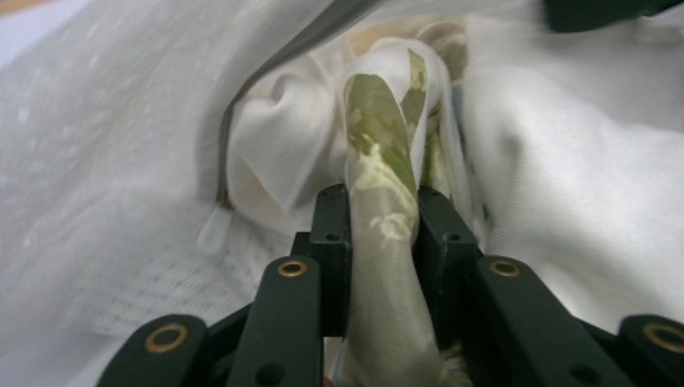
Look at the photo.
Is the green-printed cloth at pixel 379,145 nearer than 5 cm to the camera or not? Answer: No
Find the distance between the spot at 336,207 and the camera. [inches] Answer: Around 3.5 in.
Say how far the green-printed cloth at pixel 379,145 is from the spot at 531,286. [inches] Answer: It's about 1.7 in.
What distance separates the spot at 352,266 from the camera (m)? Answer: Estimated at 0.078 m.
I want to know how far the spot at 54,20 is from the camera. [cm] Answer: It's 25.0 cm away.
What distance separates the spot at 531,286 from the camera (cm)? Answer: Around 6.5 cm.
